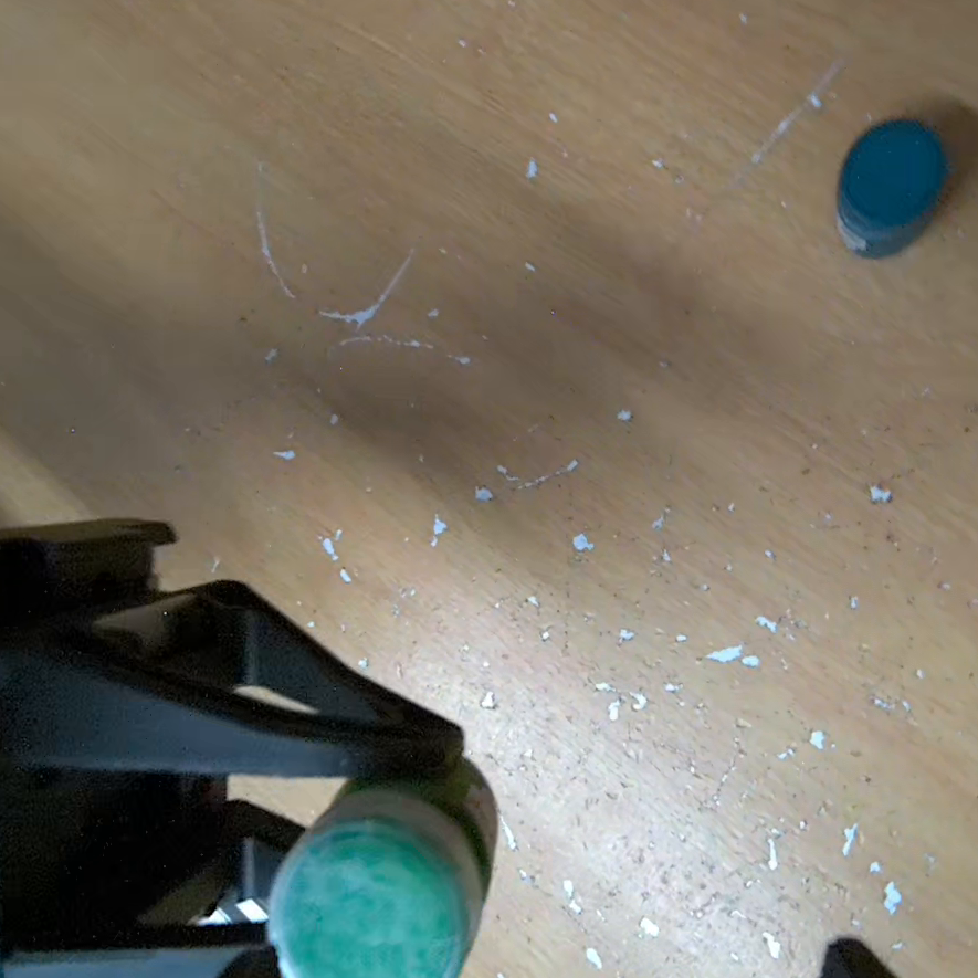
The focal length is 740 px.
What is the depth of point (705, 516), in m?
0.299
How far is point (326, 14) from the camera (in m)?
0.345
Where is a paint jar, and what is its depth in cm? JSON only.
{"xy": [380, 884], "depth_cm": 11.4}
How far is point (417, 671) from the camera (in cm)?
34.3
